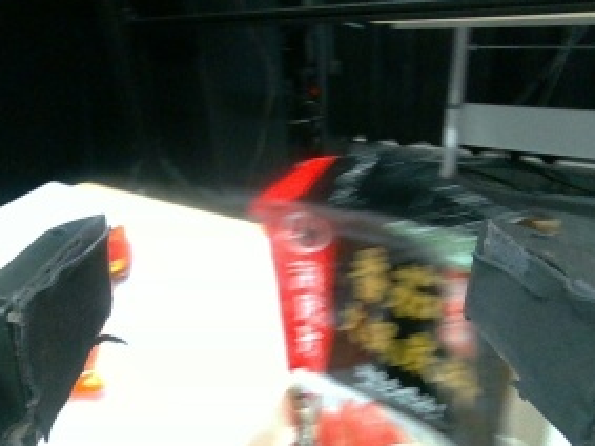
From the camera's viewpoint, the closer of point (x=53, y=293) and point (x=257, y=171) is point (x=53, y=293).
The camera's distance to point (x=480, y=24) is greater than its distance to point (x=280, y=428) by 73.0 cm.
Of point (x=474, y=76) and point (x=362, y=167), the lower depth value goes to point (x=362, y=167).
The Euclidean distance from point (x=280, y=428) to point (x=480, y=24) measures 102.3 cm.
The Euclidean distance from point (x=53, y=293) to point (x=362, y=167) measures 16.4 cm.
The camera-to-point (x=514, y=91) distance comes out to 177.6 cm.
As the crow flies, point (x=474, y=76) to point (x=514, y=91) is 14.9 cm.
